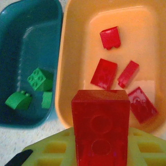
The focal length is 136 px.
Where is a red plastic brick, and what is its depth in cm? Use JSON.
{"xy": [100, 128], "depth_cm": 6.5}
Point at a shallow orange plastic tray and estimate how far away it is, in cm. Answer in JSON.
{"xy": [66, 69], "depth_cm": 22.3}
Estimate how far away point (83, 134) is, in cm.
6.5
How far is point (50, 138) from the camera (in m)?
0.073
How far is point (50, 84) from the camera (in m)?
0.265
